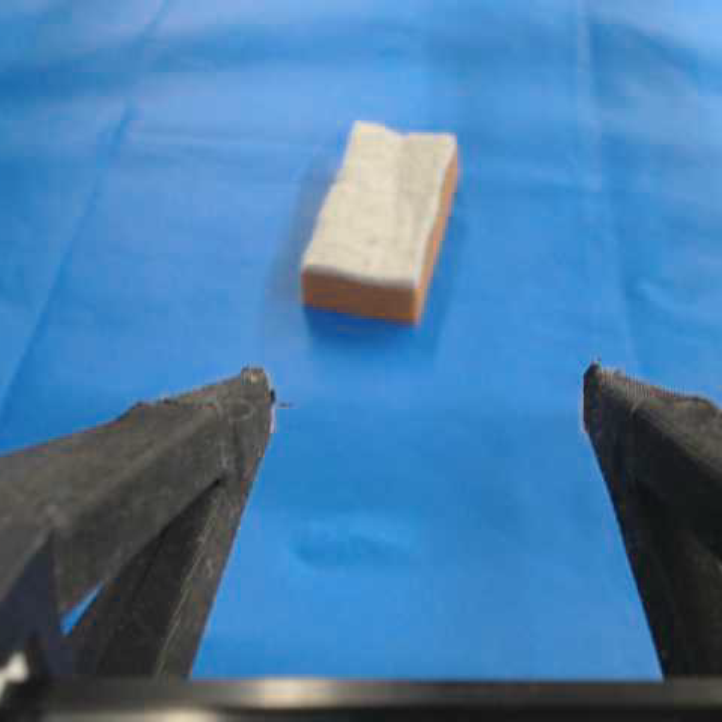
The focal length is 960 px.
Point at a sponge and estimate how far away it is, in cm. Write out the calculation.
Position in the image: (384, 224)
Endpoints: (322, 204), (442, 238)
Apparent size = √((442 − 322)² + (238 − 204)²) = 125 px
Actual size ≈ 6.1 cm
Depth = focal length × actual size ÷ apparent size = 960 × 6.1 ÷ 125 = 46.8 cm
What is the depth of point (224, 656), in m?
0.349
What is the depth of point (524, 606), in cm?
36.5
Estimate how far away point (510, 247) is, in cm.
48.5
